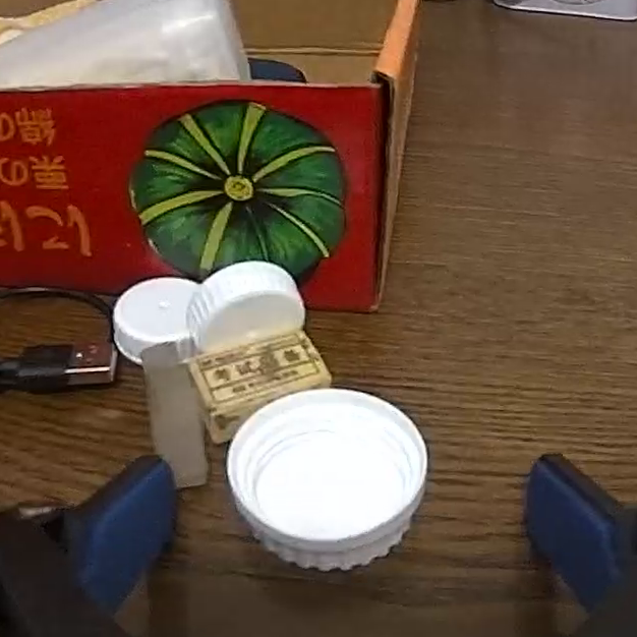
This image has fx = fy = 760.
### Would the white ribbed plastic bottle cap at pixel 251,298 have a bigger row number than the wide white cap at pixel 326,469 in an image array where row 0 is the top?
no

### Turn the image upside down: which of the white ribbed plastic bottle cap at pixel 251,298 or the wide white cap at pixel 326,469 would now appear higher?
the wide white cap

